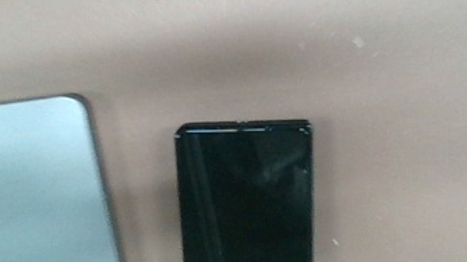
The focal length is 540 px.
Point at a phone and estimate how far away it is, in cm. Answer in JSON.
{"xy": [243, 172], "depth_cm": 27.9}
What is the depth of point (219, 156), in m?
0.28
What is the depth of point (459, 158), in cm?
28.4
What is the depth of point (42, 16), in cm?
27.2
